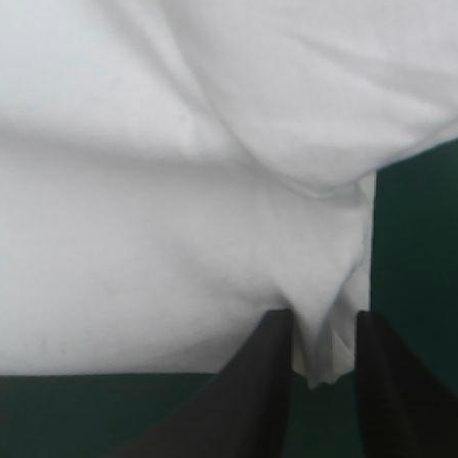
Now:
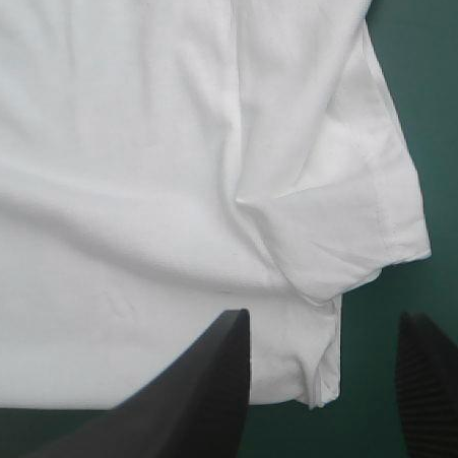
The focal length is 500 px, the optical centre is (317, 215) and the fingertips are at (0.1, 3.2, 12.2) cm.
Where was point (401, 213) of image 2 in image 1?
out of view
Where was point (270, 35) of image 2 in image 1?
out of view
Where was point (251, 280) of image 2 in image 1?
[154, 141]
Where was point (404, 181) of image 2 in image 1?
out of view
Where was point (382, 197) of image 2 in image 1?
out of view
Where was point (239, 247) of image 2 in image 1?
[127, 62]
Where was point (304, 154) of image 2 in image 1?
out of view
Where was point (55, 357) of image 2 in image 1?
out of view
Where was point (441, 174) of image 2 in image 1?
out of view
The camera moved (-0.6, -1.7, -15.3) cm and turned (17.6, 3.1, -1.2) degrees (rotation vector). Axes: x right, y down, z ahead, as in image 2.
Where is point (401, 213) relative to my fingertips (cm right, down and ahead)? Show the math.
Match in image 1: out of view, so can't triangulate
Estimated depth ≈ 24.7 cm
Right of the camera = (x − centre x) × depth / focal length = (401 − 317) × 24.7 / 500 = 4.1 cm
Down from the camera = (y − centre y) × depth / focal length = (213 − 215) × 24.7 / 500 = -0.1 cm
From the fingertips = (right, down, depth) − fingertips = (4.1, -0.1, 24.7) − (0.1, 3.2, 12.2) = (4.0, -3.3, 12.5) cm
Between the fingers? no
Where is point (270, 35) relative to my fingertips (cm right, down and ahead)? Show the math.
Match in image 1: out of view, so can't triangulate
Estimated depth ≈ 26.2 cm
Right of the camera = (x − centre x) × depth / focal length = (270 − 317) × 26.2 / 500 = -2.5 cm
Down from the camera = (y − centre y) × depth / focal length = (35 − 215) × 26.2 / 500 = -9.4 cm
From the fingertips = (right, down, depth) − fingertips = (-2.5, -9.4, 26.2) − (0.1, 3.2, 12.2) = (-2.6, -12.6, 14.0) cm
Between the fingers? no
